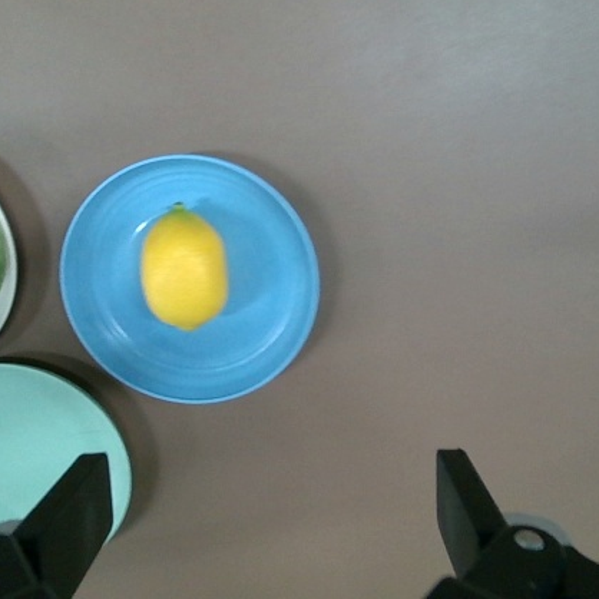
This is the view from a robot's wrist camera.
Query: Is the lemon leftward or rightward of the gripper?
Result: left
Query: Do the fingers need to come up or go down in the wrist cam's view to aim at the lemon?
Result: up
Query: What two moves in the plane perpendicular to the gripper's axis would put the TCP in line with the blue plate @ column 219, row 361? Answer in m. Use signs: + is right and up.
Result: -0.06, -0.06
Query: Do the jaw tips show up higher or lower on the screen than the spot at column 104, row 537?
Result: Higher.
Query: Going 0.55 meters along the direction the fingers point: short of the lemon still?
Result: No.
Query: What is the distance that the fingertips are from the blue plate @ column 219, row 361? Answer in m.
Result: 0.30
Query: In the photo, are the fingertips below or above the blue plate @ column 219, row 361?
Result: Below.
